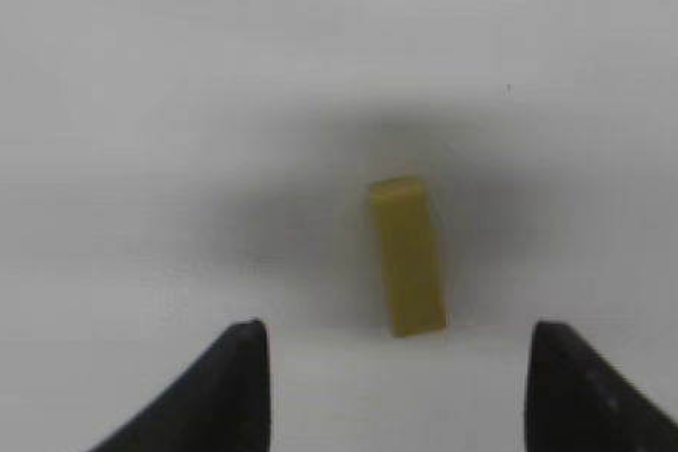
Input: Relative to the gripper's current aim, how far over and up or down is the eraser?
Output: 0.1 inches to the right and 0.1 inches up
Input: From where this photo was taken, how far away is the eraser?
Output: 6.4 inches
